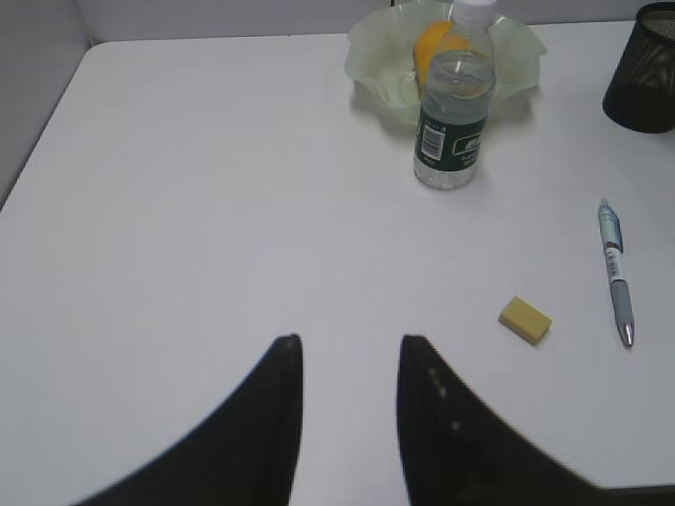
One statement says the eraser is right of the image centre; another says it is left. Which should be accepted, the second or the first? The first
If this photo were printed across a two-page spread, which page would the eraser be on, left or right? Right
